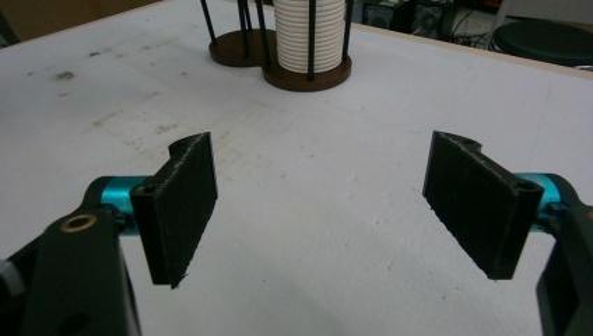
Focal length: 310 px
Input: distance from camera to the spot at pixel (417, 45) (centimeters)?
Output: 41.1
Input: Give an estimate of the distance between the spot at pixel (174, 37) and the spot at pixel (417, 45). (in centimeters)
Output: 36.3
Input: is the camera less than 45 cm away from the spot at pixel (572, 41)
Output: Nope.
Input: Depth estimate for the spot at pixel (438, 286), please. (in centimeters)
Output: 17.1
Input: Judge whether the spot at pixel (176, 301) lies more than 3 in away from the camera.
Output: Yep.
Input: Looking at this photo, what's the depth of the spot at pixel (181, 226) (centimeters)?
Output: 8.2
